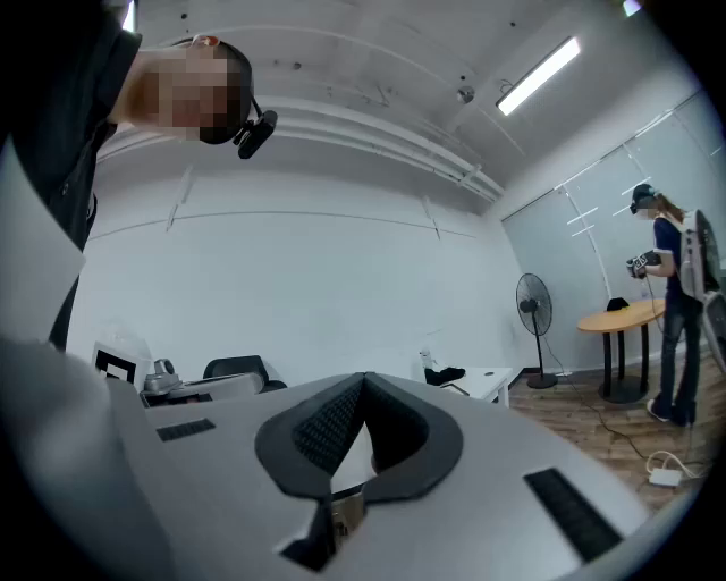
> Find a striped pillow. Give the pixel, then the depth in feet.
This photo doesn't show any striped pillow.
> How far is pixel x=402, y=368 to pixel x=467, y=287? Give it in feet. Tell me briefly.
Close to 4.0 feet.
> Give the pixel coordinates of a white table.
x=499, y=381
